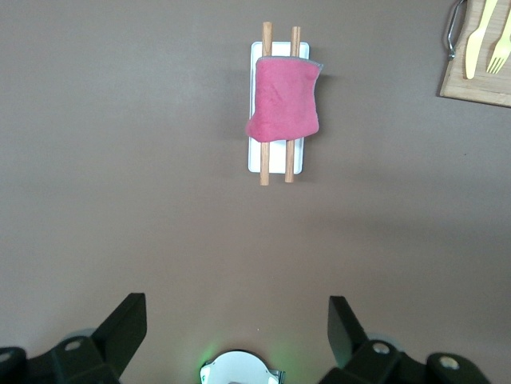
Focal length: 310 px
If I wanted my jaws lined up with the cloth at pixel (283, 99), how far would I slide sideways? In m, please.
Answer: Maybe 0.049 m right.
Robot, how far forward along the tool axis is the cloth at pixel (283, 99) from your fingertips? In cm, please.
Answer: Close to 32.4 cm.
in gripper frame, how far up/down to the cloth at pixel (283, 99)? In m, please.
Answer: It's 0.180 m up in the gripper's frame.
